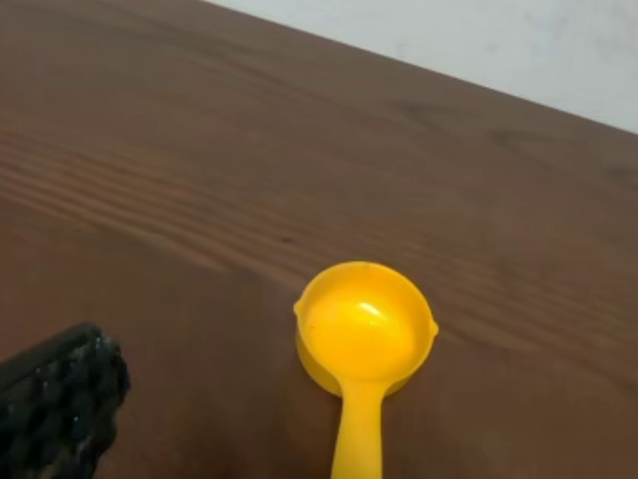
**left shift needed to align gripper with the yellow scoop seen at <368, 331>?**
Yes

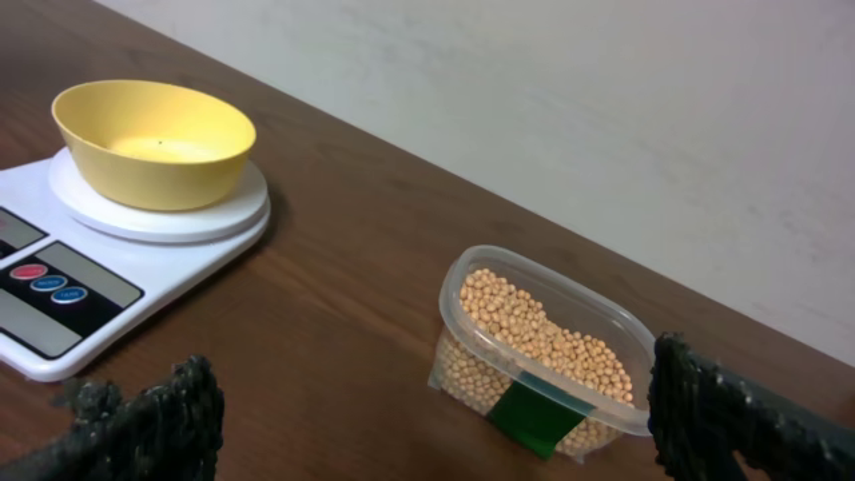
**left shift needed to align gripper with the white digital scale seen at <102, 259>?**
Yes

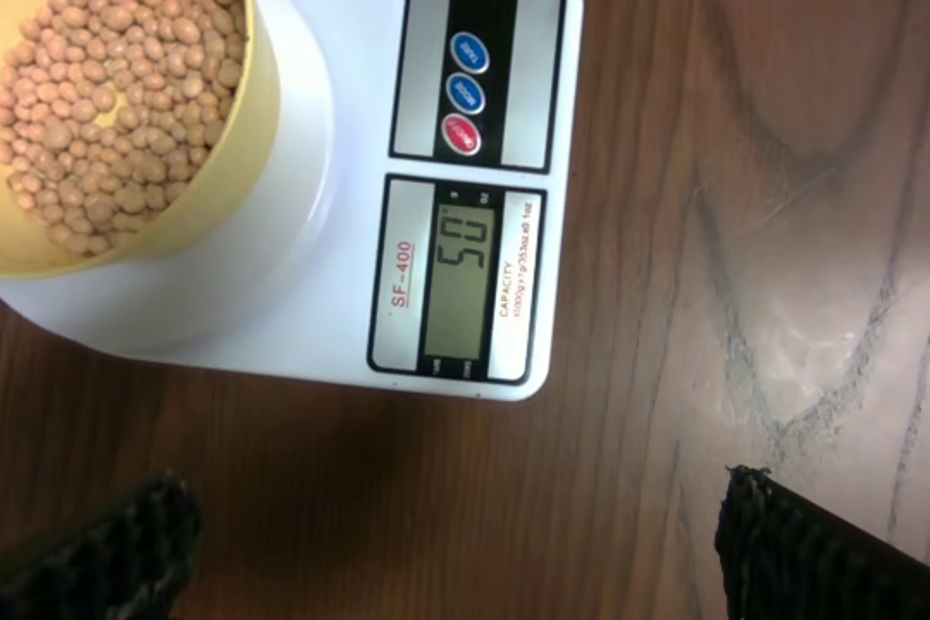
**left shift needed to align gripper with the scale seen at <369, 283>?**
Yes

